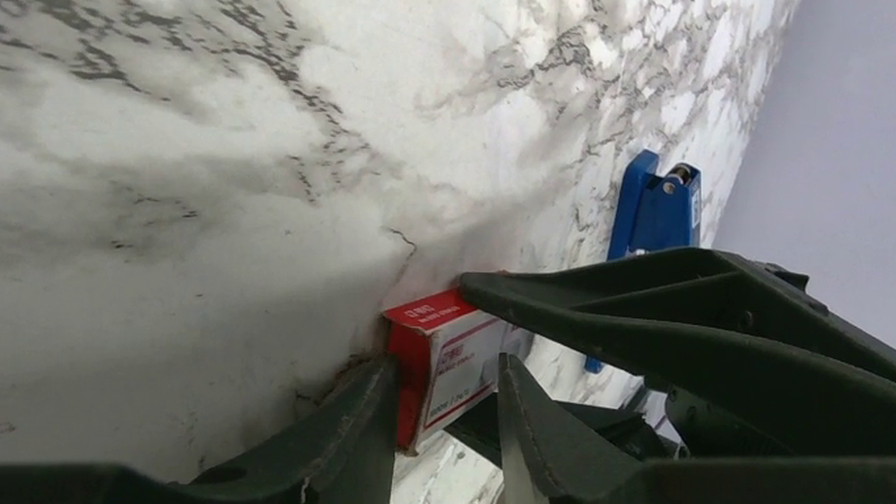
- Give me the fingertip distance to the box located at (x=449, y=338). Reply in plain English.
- My estimate: 0.8 cm.
